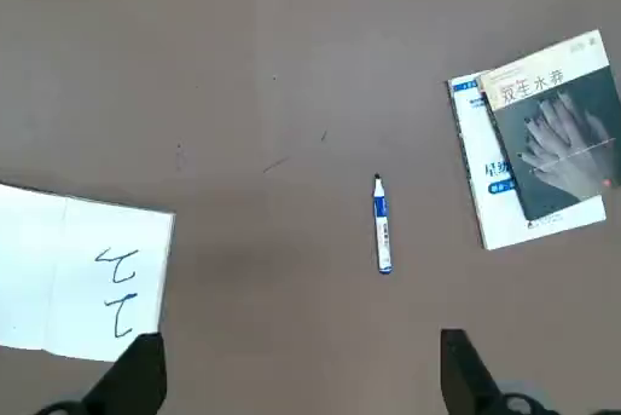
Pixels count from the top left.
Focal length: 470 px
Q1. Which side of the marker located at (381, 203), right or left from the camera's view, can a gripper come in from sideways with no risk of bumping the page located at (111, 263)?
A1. Right.

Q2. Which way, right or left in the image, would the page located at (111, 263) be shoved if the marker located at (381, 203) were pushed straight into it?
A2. Left.

